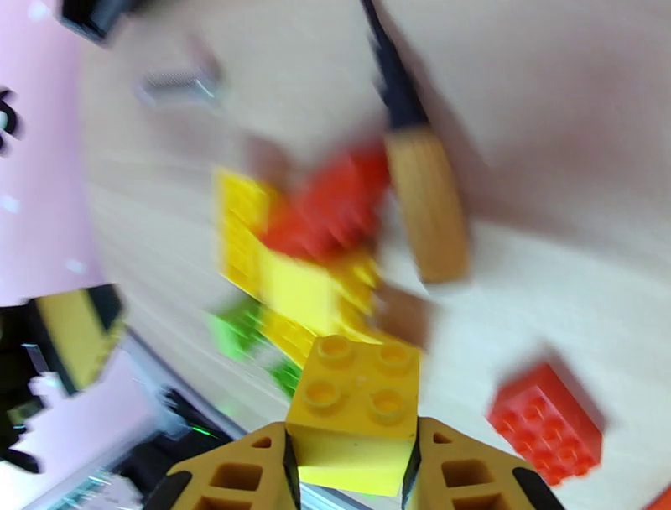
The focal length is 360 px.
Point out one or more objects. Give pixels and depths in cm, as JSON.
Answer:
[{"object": "screwdriver", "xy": [423, 200], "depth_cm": 11.5}, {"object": "yellow lego", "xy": [357, 407], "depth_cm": 8.0}]

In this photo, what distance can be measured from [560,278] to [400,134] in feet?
0.262

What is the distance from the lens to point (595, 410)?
0.120 m

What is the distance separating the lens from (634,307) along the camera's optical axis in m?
0.099

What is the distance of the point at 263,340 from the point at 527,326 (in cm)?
15.9

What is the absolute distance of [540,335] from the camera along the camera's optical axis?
127mm

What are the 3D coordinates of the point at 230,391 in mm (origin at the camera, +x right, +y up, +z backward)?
(-114, -124, -316)

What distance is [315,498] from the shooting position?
327mm

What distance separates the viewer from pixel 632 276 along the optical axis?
9.6 cm

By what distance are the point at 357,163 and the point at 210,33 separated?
14.4 cm

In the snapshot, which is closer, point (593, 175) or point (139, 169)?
point (593, 175)

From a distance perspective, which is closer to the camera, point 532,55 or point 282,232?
point 532,55

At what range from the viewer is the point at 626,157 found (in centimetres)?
8.4

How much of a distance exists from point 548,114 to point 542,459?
143mm

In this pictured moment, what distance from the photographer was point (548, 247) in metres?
0.114

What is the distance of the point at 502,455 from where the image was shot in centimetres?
6.6

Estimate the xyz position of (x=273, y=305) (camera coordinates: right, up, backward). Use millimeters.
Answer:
(-35, -20, -165)

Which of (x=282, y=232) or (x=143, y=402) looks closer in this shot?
(x=282, y=232)
